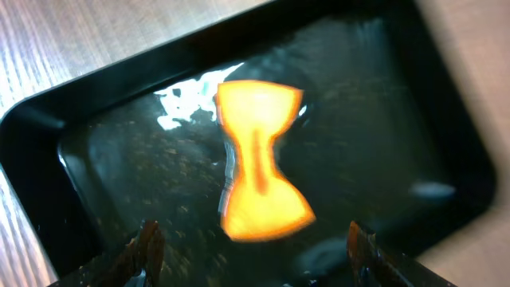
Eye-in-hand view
- how much do we shift the wrist sideways to center the fingers on the black tray seen at 32,128
(A) right 13.0 cm
(B) left 13.0 cm
- B
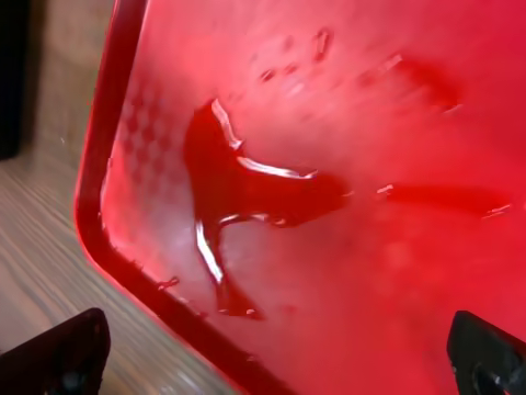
- how much do we shift the wrist sideways to center the fingers on the small puddle seen at 249,188
- Left 1.9 cm
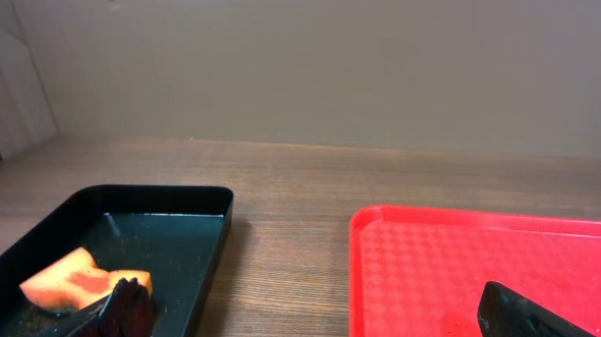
- how much do we shift the wrist sideways to center the fingers on the red tray seen at 478,244
(A) right 18.7 cm
(B) left 18.7 cm
- A
